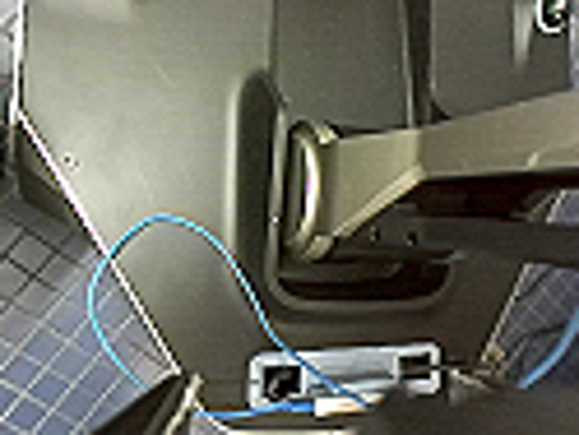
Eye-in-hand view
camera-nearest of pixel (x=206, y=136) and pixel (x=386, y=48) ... Pixel (x=206, y=136)
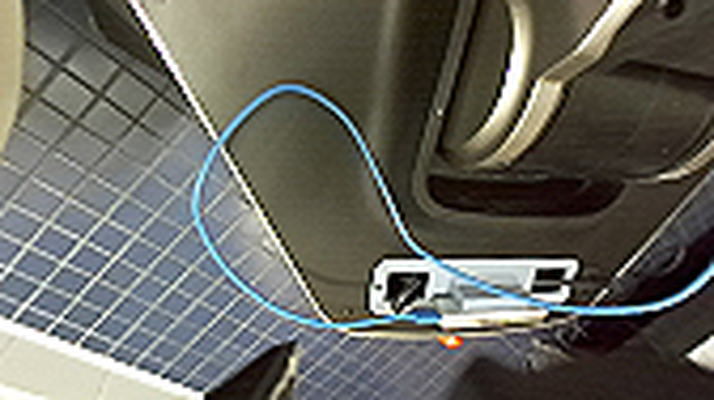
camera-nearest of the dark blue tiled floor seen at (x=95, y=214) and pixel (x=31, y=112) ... Pixel (x=31, y=112)
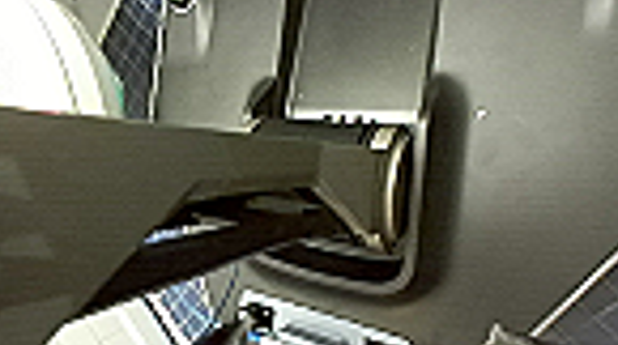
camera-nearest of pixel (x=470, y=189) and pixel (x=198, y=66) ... Pixel (x=470, y=189)
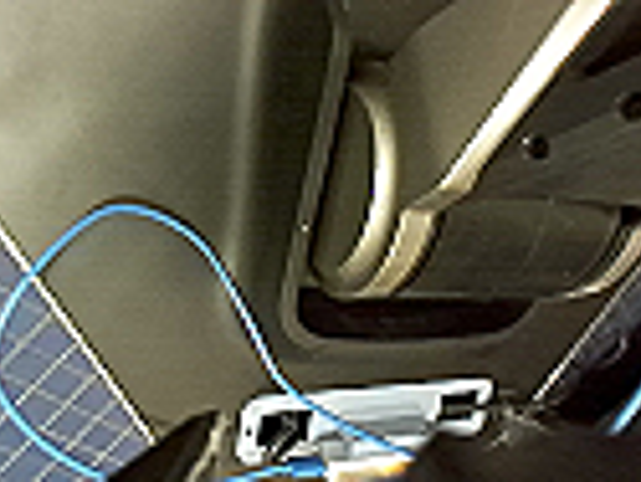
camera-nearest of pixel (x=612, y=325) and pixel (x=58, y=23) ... Pixel (x=58, y=23)
